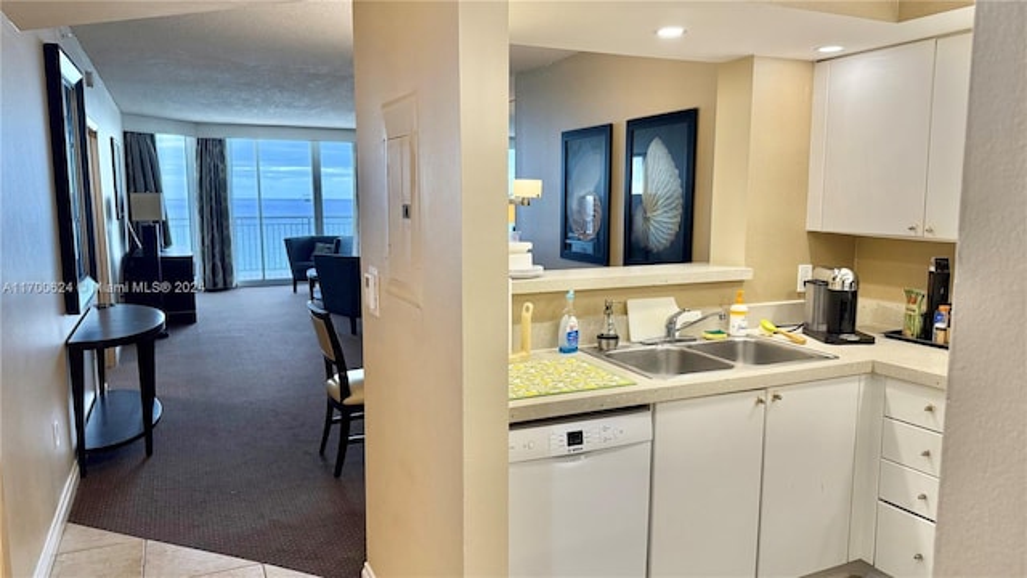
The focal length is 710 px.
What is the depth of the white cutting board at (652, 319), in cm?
291.0
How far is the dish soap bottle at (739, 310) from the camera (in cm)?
297.7
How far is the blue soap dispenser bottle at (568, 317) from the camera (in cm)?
270.3
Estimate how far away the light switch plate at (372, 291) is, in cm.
241.0
